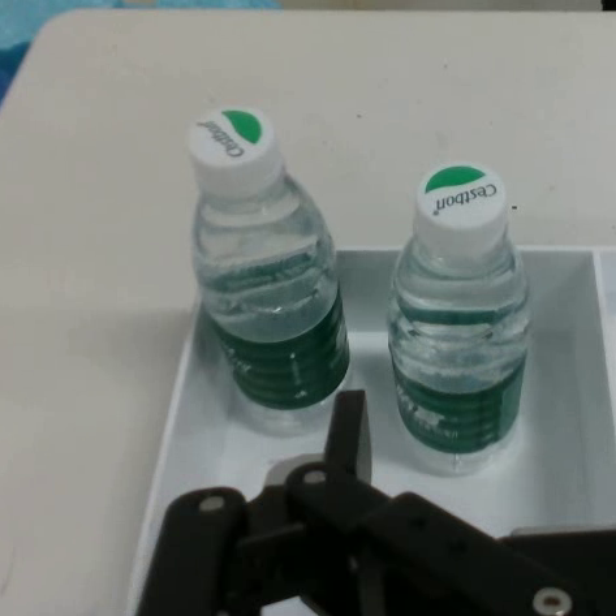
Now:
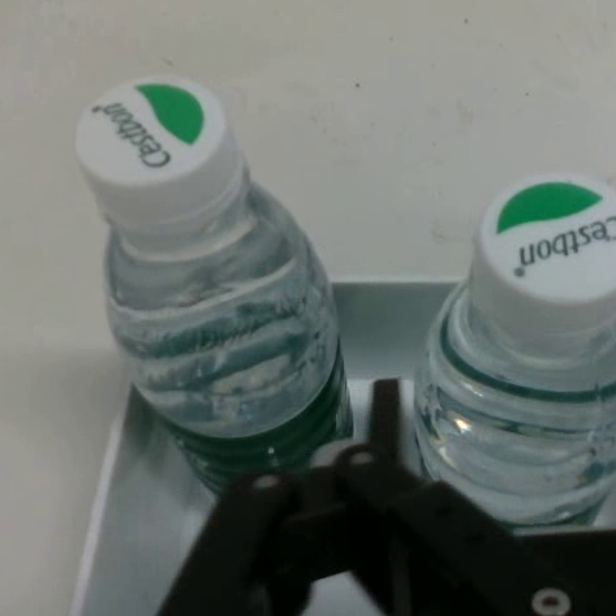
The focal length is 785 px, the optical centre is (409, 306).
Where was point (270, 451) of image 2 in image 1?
[292, 356]
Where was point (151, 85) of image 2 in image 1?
[230, 110]
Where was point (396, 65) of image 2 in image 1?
[388, 101]
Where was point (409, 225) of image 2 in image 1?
[396, 223]
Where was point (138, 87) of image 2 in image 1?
[222, 112]
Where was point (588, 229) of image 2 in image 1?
[475, 191]
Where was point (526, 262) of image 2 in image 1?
[440, 207]
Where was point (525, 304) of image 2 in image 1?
[440, 231]
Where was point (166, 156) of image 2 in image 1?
[240, 151]
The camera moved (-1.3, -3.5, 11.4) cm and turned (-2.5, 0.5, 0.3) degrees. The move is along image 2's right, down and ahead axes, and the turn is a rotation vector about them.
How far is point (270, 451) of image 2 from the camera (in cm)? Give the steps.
Same point in image 1: (292, 356)
Lens distortion: small
Without the rotation = (292, 356) rotated by (2.5, -0.5, -0.3) degrees = (285, 322)
Shift in y = 322 - 451 = -129 px
Pixels from centre = 322 - 306 = 16 px
Depth = (focal length × move down - pixels from centre × move ahead) / shift = (785 × (-3.5) - 16 × 11.4) / (-129) = (-2747.5 - 182.4) / (-129) = -2929.9 / (-129) = 22.7 cm
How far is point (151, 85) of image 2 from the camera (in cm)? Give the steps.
Same point in image 1: (230, 110)
Lens distortion: small
Without the rotation = (230, 110) rotated by (2.5, -0.5, -0.3) degrees = (219, 74)
Shift in x = 219 - 151 = 68 px
Pixels from centre = 219 - 409 = -190 px
Depth = (focal length × move right - pixels from centre × move ahead) / shift = (785 × (-1.3) - (-190) × 11.4) / 68 = (-1020.5 - (-2166)) / 68 = 1145.5 / 68 = 16.8 cm
